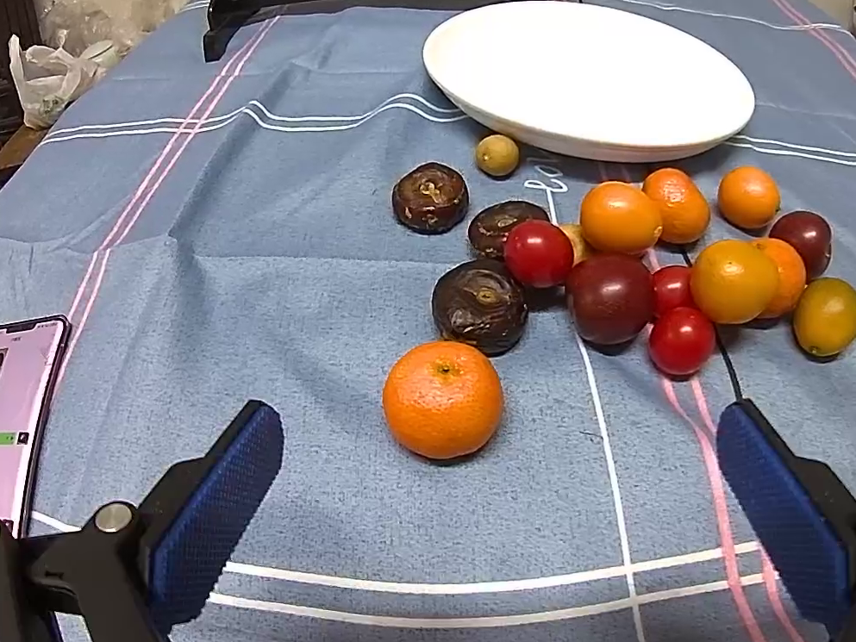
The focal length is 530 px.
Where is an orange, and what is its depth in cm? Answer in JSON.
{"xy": [441, 397], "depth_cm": 18.1}
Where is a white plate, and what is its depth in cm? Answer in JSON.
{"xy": [571, 78], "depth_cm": 41.1}
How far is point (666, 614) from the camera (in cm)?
15.0
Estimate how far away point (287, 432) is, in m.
0.20
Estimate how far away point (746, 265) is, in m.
0.21
